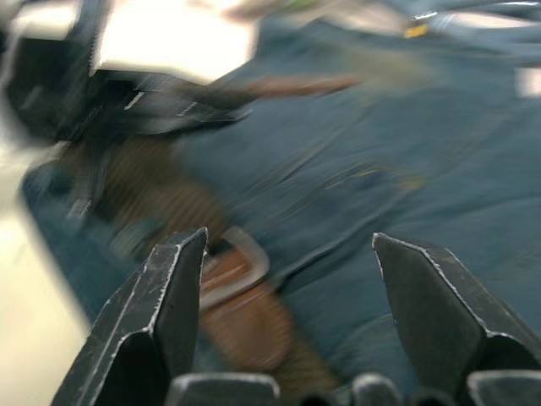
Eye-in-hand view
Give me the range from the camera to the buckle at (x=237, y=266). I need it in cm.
Approx. 16.1 cm.
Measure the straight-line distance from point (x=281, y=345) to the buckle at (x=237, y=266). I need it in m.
Approx. 0.043 m.
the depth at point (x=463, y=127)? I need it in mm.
Approx. 256 mm.
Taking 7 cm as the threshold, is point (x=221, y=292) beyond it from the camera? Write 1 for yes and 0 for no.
1
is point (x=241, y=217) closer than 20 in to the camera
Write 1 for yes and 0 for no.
1
